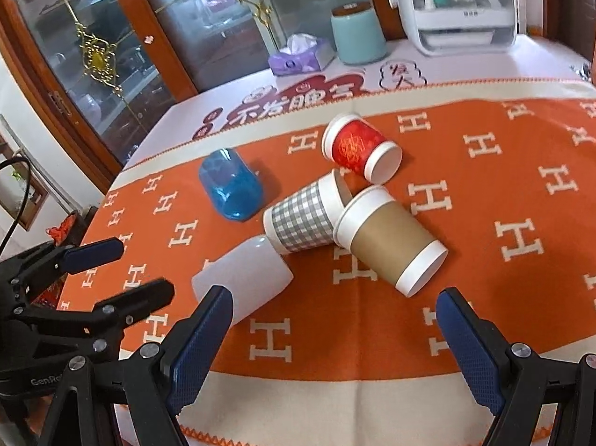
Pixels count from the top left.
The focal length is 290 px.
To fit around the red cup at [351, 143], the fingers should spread 0.057 m.
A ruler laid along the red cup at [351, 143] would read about 0.099 m.
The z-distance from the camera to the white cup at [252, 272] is 0.260 m.
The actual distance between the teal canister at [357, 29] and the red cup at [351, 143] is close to 0.372 m.
